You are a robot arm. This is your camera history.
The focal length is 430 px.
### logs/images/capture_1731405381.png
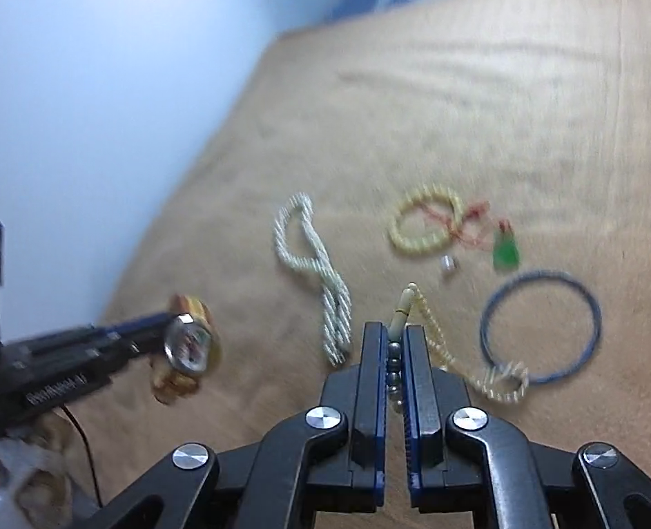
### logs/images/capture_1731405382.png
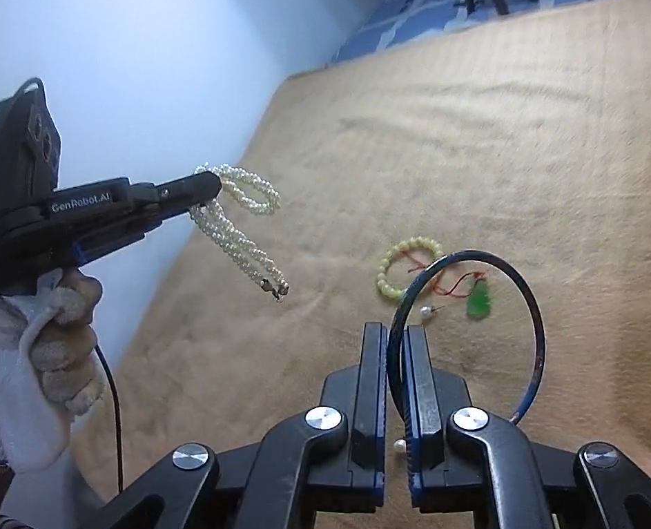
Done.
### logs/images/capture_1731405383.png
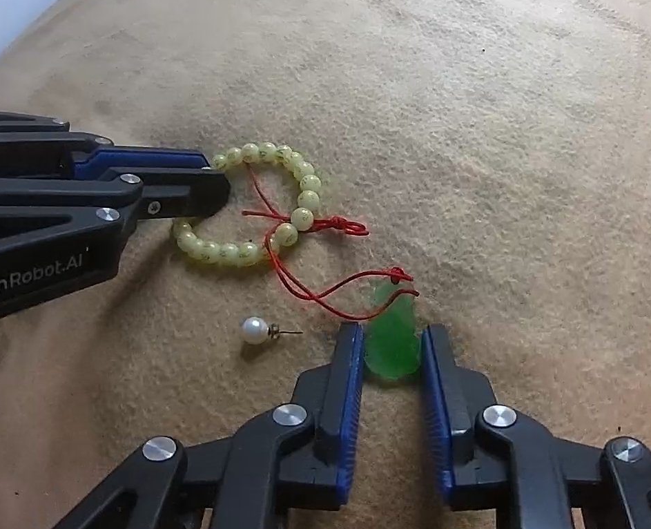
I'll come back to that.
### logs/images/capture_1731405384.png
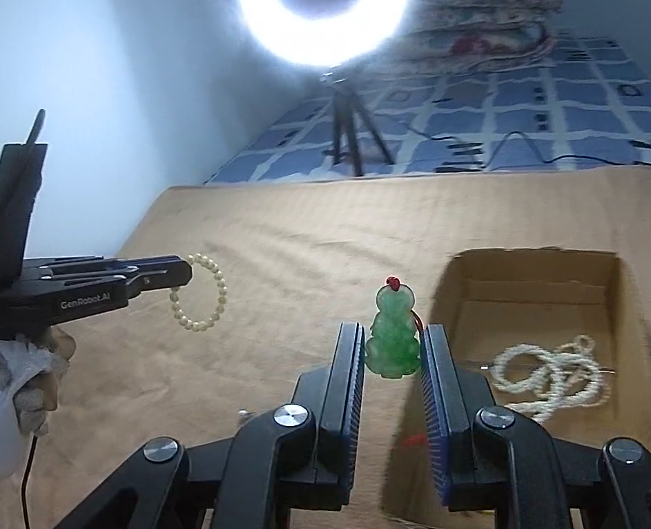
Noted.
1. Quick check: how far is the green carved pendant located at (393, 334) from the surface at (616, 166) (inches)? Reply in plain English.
I get 24.7 inches.
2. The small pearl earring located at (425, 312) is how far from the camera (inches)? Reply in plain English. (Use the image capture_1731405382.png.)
11.7 inches, roughly.
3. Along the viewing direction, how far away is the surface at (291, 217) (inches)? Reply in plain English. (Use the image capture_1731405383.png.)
Its depth is about 5.8 inches.
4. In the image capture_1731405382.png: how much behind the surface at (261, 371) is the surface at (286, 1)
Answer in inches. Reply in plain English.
The gap is 13.4 inches.
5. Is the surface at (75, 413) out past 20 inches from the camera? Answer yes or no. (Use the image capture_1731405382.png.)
no
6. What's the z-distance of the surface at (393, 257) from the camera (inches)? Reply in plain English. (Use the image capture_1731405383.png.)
Close to 5.4 inches.
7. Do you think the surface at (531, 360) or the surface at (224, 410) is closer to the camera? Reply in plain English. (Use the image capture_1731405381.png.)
It's the surface at (531, 360).
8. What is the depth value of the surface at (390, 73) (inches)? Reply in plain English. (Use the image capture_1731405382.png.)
The depth is 21.8 inches.
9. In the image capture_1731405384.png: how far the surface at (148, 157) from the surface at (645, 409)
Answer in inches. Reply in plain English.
The distance is about 34.5 inches.
